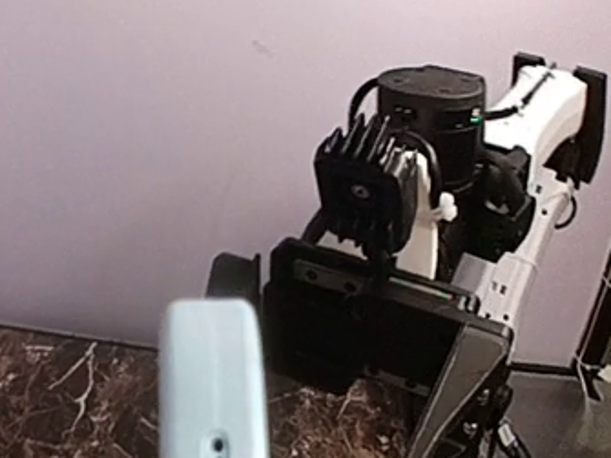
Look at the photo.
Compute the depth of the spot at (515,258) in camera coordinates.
57.8cm

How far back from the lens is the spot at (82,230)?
82.1cm

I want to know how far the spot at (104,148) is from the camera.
77.7cm

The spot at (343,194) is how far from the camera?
24.0cm

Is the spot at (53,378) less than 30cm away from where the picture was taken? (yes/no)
No

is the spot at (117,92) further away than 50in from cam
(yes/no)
No

